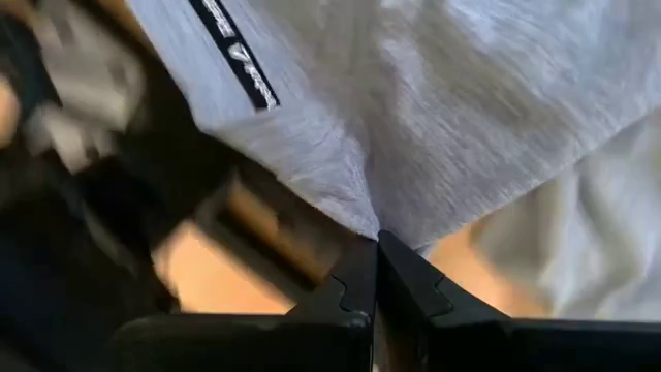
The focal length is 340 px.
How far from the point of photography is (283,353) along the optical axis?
3.6 centimetres

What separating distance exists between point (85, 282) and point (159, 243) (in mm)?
49

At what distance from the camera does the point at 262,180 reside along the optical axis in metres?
0.182

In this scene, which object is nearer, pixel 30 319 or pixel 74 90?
pixel 30 319

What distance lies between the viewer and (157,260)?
14.2cm

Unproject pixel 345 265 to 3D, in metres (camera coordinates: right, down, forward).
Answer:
(0.003, 0.018, 0.079)

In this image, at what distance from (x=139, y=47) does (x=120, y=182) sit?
75 mm

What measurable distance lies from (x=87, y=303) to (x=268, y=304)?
14.5cm

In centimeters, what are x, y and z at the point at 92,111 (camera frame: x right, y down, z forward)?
(-12.6, -4.1, 17.3)

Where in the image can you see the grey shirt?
[434,115]

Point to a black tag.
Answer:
(235,52)

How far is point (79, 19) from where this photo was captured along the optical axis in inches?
6.29

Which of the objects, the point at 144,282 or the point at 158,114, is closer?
the point at 144,282

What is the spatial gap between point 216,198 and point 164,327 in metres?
0.148

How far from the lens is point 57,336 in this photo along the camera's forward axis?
8.5cm

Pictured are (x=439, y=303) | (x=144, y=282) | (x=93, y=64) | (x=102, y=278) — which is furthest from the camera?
(x=93, y=64)

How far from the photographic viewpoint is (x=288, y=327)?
0.035 metres

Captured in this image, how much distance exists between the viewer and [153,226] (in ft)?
0.446

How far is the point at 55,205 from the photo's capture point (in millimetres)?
91
